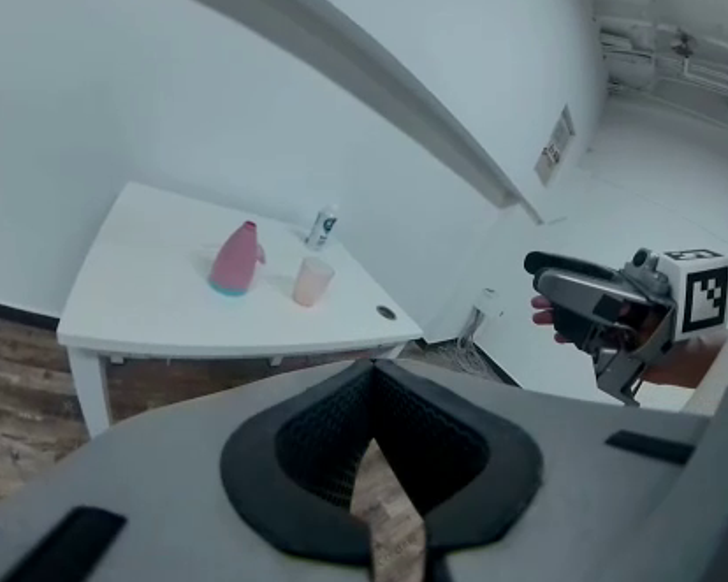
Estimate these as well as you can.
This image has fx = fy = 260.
1. What is the direct line distance between the surface at <493, 174> and the surface at <329, 143>? Tell me briefly.
Approximately 47.8 inches.
2. Taking 20 inches as the threshold, is the surface at <329, 143> beyond it from the camera? (yes/no)
yes
3. Checking: how far is the surface at <519, 95> from my camera right now? Tell me briefly.
Close to 41.8 inches.
4. The surface at <410, 171>: less than 30 inches from camera? (yes/no)
no
5. How far off is the surface at <493, 174> from whoever took this picture? Tell me briefly.
Looks like 61.2 inches.
6. How do the surface at <266, 74> and the surface at <588, 174> compare, which is closer to the camera? Answer in a sentence.
I'd say the surface at <266, 74>.
7. Find the distance between the surface at <461, 0> and the camera. Answer in a sentence.
The depth is 23.7 inches.
8. Find the real distance, not the image one, between the surface at <461, 0> and the surface at <519, 95>. Tell me briefly.
Just about 26.4 inches.
